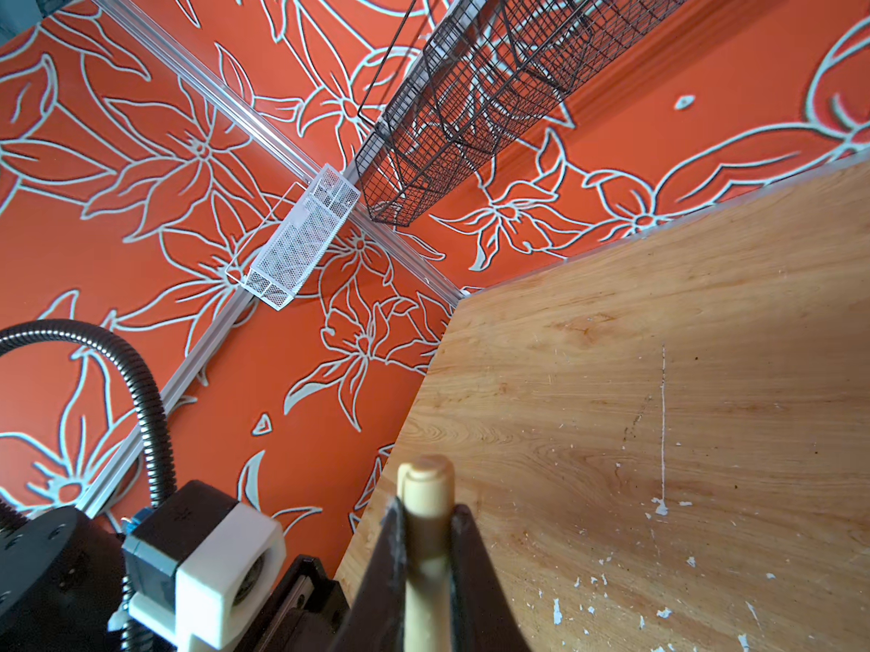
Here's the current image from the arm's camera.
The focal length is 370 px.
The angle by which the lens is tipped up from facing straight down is 68°.
